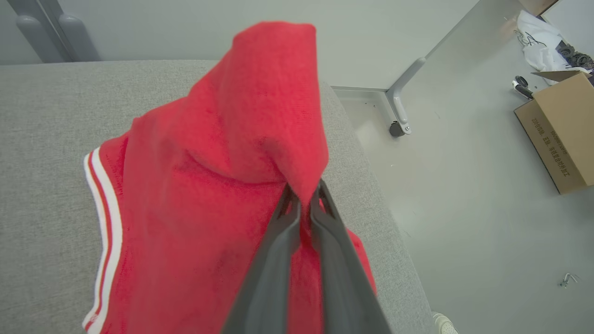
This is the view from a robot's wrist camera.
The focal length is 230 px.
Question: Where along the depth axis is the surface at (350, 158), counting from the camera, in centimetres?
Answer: about 31.7 centimetres

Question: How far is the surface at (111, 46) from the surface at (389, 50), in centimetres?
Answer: about 73.6 centimetres

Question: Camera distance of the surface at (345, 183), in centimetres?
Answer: about 29.8 centimetres

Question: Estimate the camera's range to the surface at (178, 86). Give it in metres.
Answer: about 0.280 metres

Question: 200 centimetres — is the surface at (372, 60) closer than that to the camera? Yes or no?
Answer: yes

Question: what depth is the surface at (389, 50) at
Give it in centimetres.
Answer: about 70.5 centimetres

